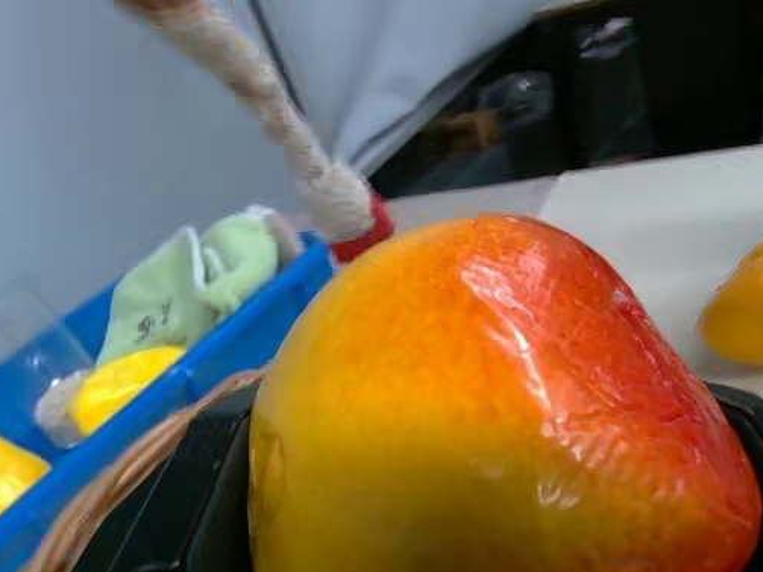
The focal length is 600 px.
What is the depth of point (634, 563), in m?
0.06
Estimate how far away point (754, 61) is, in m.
0.86
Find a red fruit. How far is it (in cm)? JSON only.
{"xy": [490, 457], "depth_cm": 5.9}
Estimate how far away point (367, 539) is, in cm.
6.2
